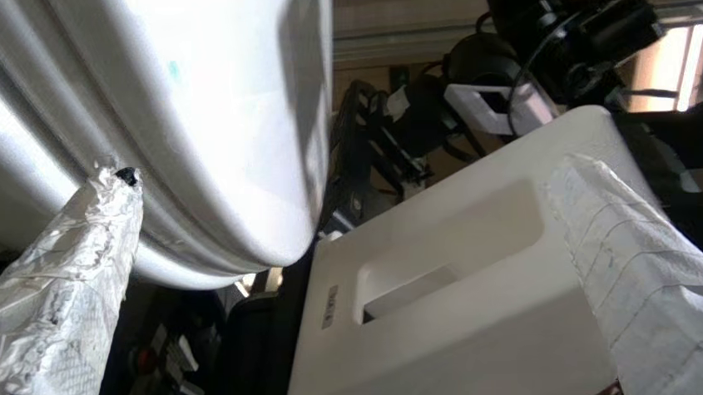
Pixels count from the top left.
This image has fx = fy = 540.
Prompt: Which is farther from the spot the photo was taken from, the surface at (x=156, y=323) or the surface at (x=530, y=328)? Use a full sentence.
Response: Ranking the surface at (x=156, y=323) and the surface at (x=530, y=328) by depth, the farther comes out as the surface at (x=156, y=323).

Prompt: The surface at (x=536, y=11) — depth? Use centimetres. Use a full sentence.
Response: The camera sees the surface at (x=536, y=11) at a depth of 58.0 centimetres.

Prompt: i need the depth for the surface at (x=179, y=375)
Use centimetres. Use a full sentence.
Response: The surface at (x=179, y=375) lies at roughly 61.1 centimetres from the camera.

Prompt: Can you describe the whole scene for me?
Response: Two gripper fingers wrapped in wrinkled whitish tape reach in from the left and right edges. Between them are a shiny, pale, ridged object and a white, plastic-looking one with a recessed slot. Behind them is a dim jumble of black equipment and cables, with a bright patch in the upper right corner.

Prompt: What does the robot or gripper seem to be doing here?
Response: It seems to be reaching toward pale, smooth plastic-looking objects, though the exact task isn't clear.

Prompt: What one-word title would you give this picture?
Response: Clutter

Prompt: How far does the camera sit from the point at pixel (x=99, y=67)? Use centimetres. Use a full sentence.
Response: The estimated depth of the point at pixel (x=99, y=67) from the camera is 11.5 centimetres.

